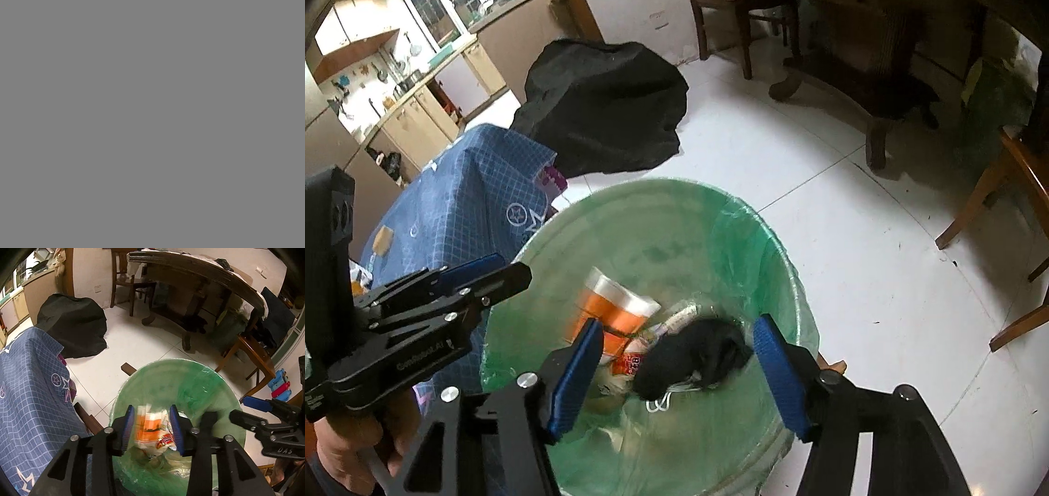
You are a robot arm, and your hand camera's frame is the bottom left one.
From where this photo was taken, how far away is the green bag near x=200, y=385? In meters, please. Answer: 0.250m
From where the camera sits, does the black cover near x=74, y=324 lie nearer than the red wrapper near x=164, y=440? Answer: no
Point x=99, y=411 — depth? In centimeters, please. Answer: 61.7cm
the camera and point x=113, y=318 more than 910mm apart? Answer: yes
